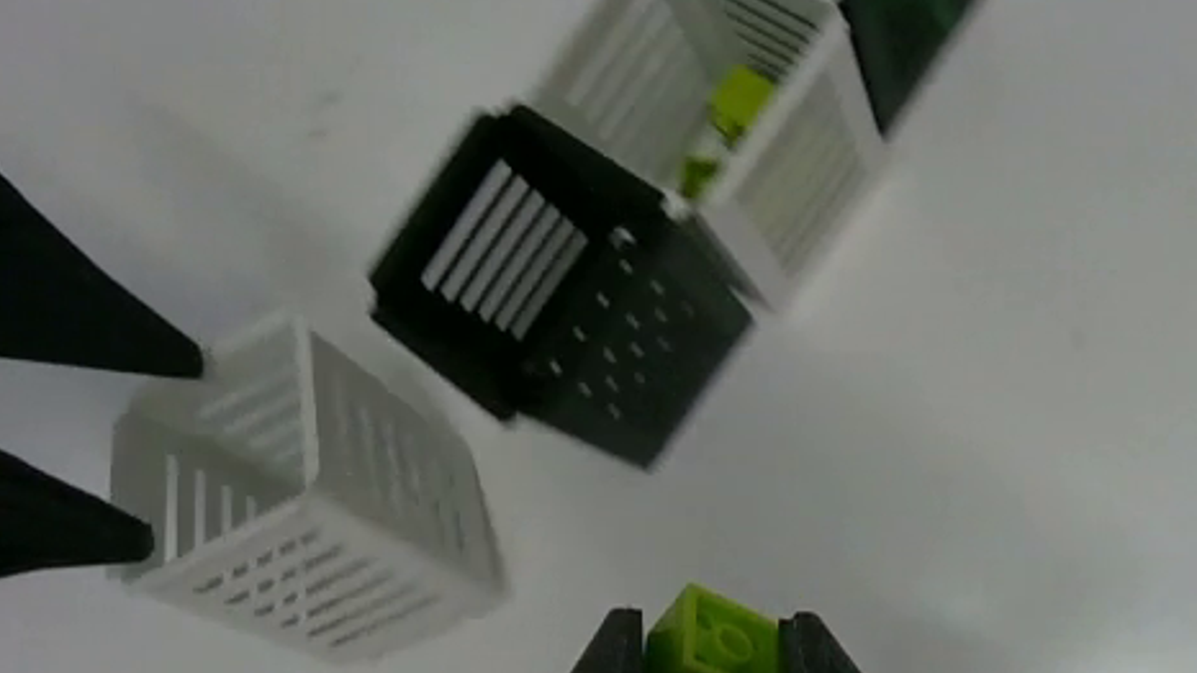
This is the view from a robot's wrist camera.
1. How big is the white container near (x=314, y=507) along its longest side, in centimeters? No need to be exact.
14 cm
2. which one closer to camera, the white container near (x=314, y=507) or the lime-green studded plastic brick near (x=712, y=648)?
The lime-green studded plastic brick
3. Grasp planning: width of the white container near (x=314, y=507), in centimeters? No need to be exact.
10 cm
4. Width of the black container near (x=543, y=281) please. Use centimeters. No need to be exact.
8 cm
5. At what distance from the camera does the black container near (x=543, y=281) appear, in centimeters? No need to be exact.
40 cm
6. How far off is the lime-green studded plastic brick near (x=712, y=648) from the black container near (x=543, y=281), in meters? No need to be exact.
0.30 m
